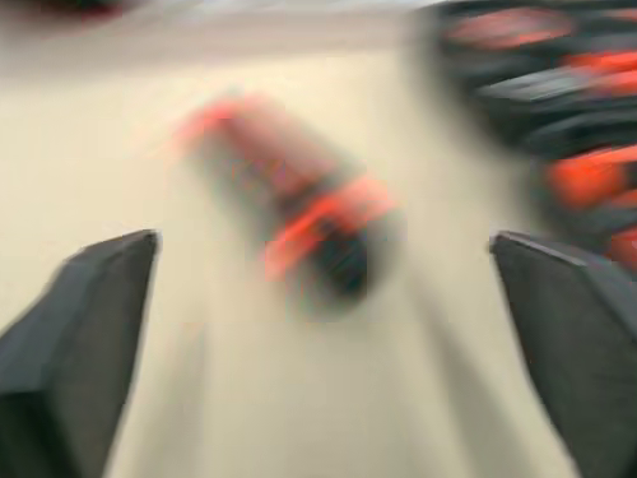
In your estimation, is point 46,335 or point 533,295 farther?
point 533,295

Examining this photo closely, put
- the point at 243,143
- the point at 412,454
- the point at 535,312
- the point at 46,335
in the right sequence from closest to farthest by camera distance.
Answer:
the point at 46,335 < the point at 535,312 < the point at 412,454 < the point at 243,143

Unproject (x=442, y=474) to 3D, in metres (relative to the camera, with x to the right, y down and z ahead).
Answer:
(0.030, 0.058, 0.127)

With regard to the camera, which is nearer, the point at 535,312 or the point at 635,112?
the point at 535,312

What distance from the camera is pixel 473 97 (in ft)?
0.748

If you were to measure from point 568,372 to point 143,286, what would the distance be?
0.076 meters

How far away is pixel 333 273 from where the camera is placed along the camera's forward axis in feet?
0.518

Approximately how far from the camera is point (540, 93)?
0.226 metres

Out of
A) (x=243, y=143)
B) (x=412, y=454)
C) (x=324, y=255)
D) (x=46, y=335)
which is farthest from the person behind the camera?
(x=243, y=143)

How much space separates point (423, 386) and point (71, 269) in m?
0.103

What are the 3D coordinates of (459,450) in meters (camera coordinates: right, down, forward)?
(0.036, 0.054, 0.131)

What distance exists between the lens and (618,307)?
70mm

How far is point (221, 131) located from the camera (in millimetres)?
216

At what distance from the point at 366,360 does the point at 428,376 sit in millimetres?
18

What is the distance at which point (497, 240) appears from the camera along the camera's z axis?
109mm

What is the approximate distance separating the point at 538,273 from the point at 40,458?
0.271ft

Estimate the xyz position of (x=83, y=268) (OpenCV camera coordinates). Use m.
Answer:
(-0.036, 0.005, 0.076)

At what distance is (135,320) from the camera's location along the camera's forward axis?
9.2 centimetres

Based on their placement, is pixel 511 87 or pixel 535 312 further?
pixel 511 87

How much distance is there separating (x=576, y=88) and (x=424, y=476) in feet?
0.606

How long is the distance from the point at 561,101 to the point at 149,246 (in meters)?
0.191

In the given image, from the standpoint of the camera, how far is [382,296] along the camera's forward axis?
6.52 inches

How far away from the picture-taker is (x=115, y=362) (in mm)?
79
